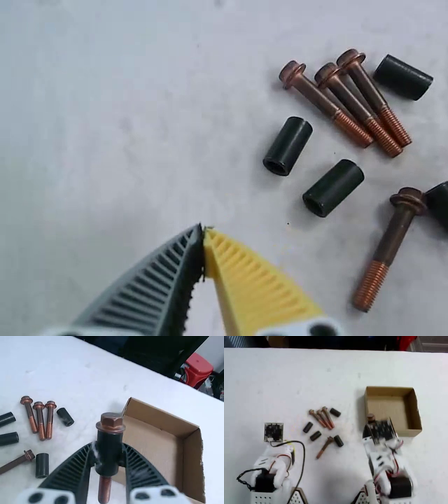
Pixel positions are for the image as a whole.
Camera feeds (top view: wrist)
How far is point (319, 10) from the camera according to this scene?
0.245 metres

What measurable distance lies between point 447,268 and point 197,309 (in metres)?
0.141

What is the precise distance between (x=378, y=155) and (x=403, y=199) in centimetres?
3.3

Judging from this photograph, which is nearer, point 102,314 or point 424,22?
point 102,314

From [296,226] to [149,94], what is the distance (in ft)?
0.434

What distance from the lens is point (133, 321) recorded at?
0.081m

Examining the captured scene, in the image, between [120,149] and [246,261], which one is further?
[120,149]

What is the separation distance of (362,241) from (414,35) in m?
0.160

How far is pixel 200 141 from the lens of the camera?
0.677ft

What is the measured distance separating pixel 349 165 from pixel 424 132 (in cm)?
6.7

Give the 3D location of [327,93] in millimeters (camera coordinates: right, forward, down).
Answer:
(70, 217, -53)

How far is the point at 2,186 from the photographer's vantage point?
19.9cm

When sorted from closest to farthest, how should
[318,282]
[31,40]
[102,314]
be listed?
[102,314]
[318,282]
[31,40]

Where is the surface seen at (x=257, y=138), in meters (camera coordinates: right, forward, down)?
(0.021, 0.206, -0.021)

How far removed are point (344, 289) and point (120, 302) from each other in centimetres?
13.2

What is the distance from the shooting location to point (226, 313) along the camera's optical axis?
0.092 m

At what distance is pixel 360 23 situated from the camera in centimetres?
23.9

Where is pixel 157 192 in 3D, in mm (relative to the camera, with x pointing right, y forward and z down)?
(-42, 195, 14)

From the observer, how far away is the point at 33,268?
0.599 feet

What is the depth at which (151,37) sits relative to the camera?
0.240 meters

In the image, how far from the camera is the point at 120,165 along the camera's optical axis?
201 millimetres

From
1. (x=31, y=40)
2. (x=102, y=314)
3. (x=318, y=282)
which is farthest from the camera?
(x=31, y=40)

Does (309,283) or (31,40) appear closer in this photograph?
(309,283)
